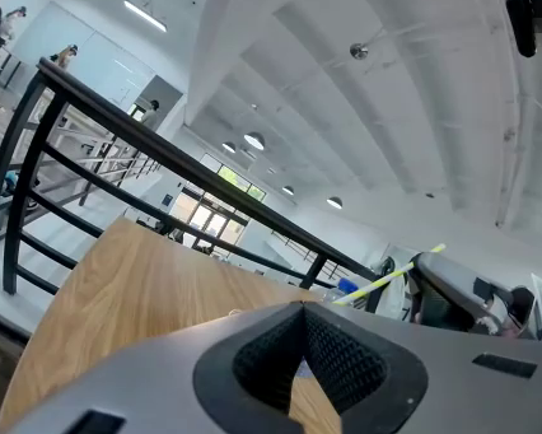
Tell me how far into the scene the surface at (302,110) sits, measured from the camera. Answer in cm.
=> 442.2 cm
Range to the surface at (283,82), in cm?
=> 387.8 cm
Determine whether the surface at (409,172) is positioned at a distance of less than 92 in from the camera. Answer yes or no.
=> No
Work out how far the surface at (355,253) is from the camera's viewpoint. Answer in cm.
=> 599.5 cm
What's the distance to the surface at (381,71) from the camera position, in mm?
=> 2346 mm
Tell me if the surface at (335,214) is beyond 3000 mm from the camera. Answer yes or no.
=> Yes
